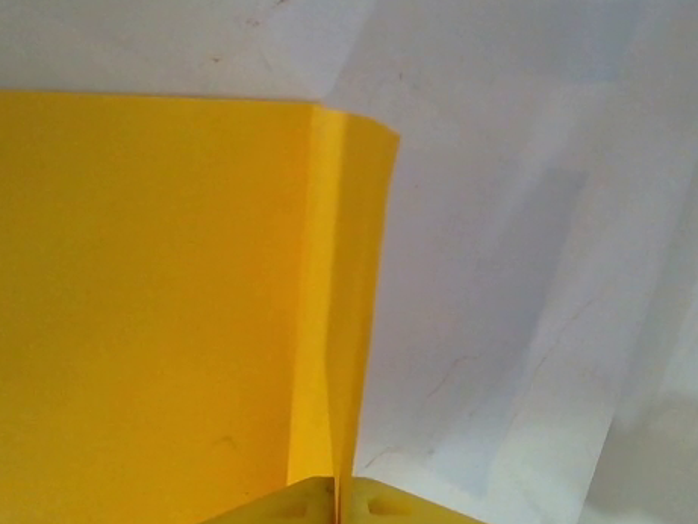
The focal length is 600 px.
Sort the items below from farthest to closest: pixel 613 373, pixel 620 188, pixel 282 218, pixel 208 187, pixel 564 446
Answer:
pixel 613 373
pixel 564 446
pixel 620 188
pixel 282 218
pixel 208 187

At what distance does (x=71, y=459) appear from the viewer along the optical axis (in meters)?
0.112

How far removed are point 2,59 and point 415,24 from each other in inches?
4.42

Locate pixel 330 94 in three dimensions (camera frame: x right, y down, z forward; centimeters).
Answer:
(-0.5, -4.1, 14.7)

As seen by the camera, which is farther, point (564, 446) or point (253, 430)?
point (564, 446)

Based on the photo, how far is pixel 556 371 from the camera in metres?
0.381

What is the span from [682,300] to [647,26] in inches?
15.38

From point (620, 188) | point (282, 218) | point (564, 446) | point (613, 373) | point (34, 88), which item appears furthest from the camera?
point (613, 373)

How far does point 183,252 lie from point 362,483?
61 mm

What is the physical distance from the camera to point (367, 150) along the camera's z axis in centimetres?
16.4

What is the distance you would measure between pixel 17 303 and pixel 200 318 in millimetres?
40

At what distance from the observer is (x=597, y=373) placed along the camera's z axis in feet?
1.572

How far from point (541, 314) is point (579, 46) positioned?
13.5 centimetres

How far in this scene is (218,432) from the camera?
5.64 inches

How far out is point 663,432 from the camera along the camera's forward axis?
0.629m

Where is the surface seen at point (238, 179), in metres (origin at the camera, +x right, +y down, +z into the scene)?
(-0.024, -0.018, 0.128)

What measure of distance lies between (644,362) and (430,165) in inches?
22.01

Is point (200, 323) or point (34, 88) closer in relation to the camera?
point (34, 88)

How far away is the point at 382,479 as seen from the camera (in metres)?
0.222

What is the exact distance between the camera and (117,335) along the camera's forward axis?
0.372ft

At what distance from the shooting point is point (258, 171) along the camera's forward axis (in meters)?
0.132

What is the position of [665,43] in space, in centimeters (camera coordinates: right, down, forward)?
(19.8, -13.7, 38.2)

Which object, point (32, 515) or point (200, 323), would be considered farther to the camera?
point (200, 323)
